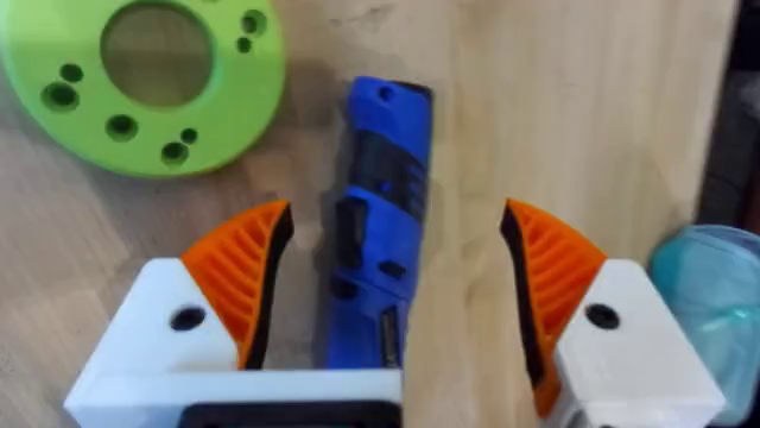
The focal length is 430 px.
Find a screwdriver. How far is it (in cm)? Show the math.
Pixel: (379, 226)
Endpoints: (335, 221), (422, 231)
Size in the image = sqrt((422 - 335)**2 + (231 - 221)**2) = 88 px
Real size ~ 4.5 cm
Distance = focal length * real size / size in the image = 430 * 4.5 / 88 = 22.0 cm
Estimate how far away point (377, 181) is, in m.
0.21
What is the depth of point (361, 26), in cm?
21.8
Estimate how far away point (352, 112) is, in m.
0.21
